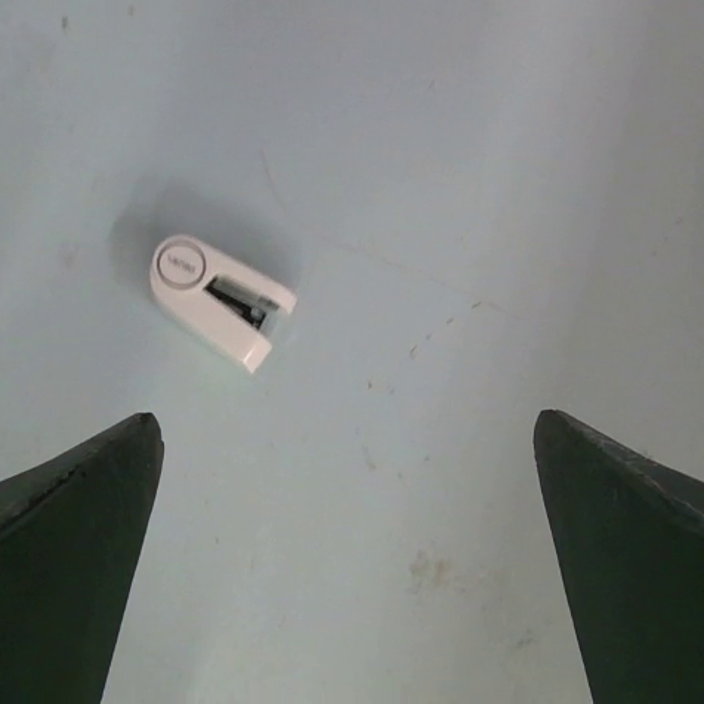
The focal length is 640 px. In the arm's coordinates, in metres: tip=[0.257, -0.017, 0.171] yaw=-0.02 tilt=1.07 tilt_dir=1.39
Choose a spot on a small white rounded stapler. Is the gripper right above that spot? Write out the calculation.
Small white rounded stapler: pixel (219, 302)
Where the gripper would land: (250, 439)
Error right in the picture ≈ -0.018 m
Error up in the picture ≈ 0.061 m
Picture right, in the arm's axes = (cos(yaw), sin(yaw)) = (cos(-0.02), sin(-0.02)) = (1.000, -0.020)
Picture up, in the arm's axes = (-sin(yaw), cos(yaw)) = (0.020, 1.000)
Move = error right × picture right + error up × picture up = -0.018 × (1.000, -0.020) + 0.061 × (0.020, 1.000) = (-0.017, 0.061) m
Target = tip + move = (0.257, -0.017) + (-0.017, 0.061) = (0.240, 0.044) m
Distance to move = √((-0.017)² + 0.061²) = 0.063 m
Lined up (within 0.02 m)? 0.063 ≥ 0.02, so no
